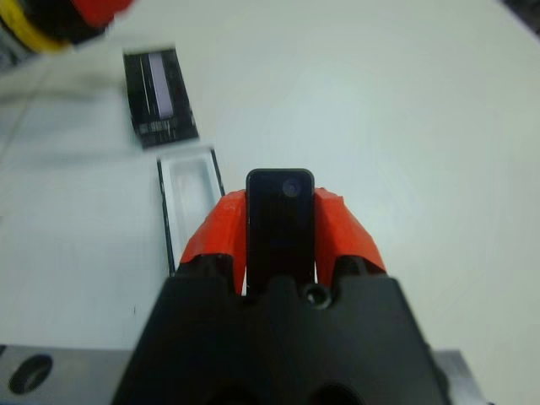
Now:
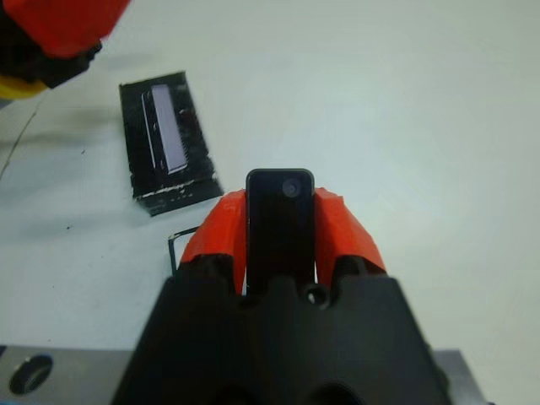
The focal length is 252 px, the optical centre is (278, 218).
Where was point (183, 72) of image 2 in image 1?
[173, 49]
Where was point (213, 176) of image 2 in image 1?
[192, 121]
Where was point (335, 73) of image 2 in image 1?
[297, 61]
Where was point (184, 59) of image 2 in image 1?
[175, 40]
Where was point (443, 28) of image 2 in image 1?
[389, 33]
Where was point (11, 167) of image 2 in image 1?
[29, 112]
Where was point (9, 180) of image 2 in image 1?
[28, 121]
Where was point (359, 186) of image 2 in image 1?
[304, 143]
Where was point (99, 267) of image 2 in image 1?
[102, 184]
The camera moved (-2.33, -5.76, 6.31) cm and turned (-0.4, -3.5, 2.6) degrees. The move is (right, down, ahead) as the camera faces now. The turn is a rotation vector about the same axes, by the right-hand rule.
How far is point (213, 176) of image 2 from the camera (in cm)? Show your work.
Same point in image 1: (192, 121)
Lens distortion: small
With the camera's turn undone = (192, 121) rotated by (0.4, 3.5, -2.6) degrees = (204, 124)
Disparity in y = 124 - 176 = -52 px
Pixels from centre = 124 - 218 = -94 px
Depth = (focal length * move down - pixels from centre * move ahead) / disparity = (252 * (-5.76) - (-94) * 6.31) / (-52) = (-1451.52 - (-593.14)) / (-52) = -858.38 / (-52) = 16.5 cm
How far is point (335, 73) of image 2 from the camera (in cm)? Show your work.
Same point in image 1: (297, 61)
Lens distortion: small
With the camera's turn undone = (297, 61) rotated by (0.4, 3.5, -2.6) degrees = (305, 57)
Disparity in x = 305 - 335 = -30 px
Pixels from centre = 305 - 278 = 27 px
Depth = (focal length * move right - pixels from centre * move ahead) / disparity = (252 * (-2.33) - 27 * 6.31) / (-30) = (-587.16 - 170.37) / (-30) = -757.53 / (-30) = 25.3 cm
